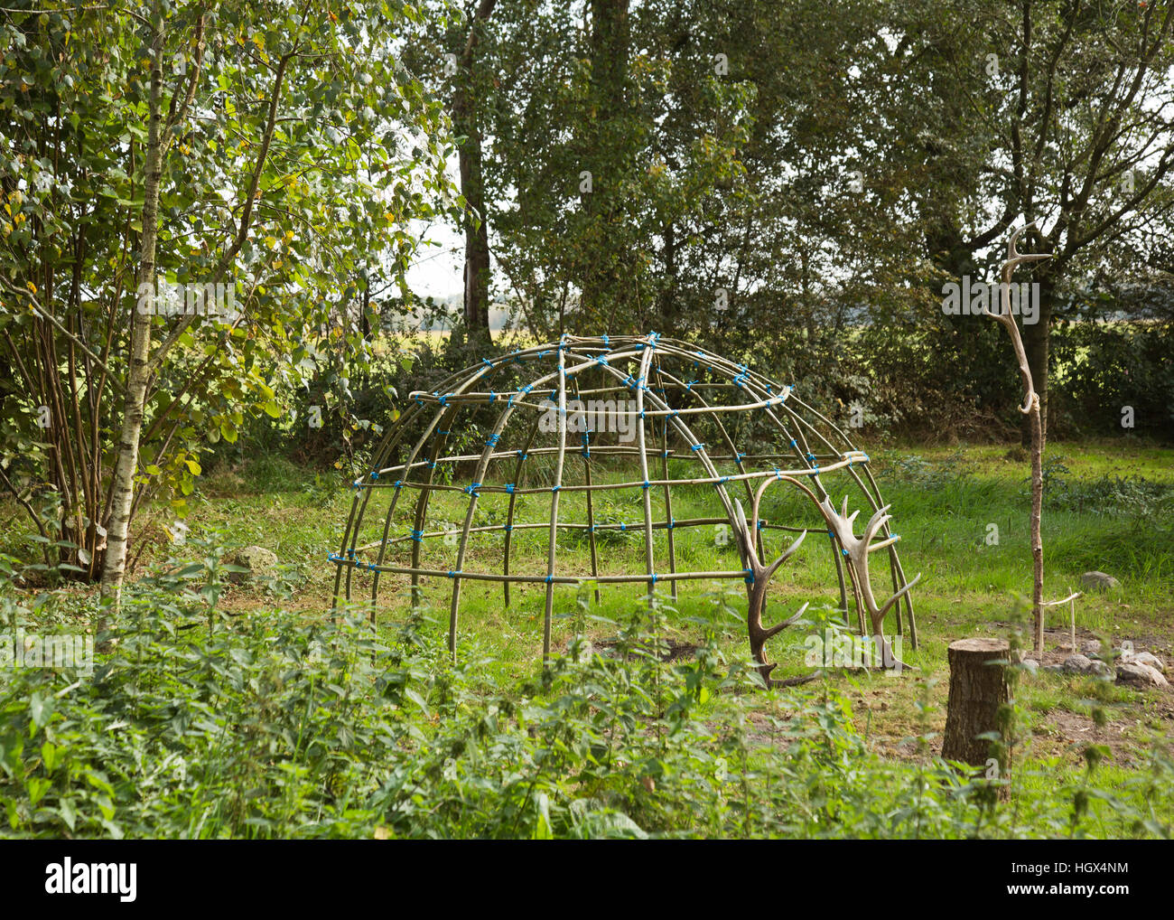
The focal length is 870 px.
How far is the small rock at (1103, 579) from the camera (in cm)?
705.9
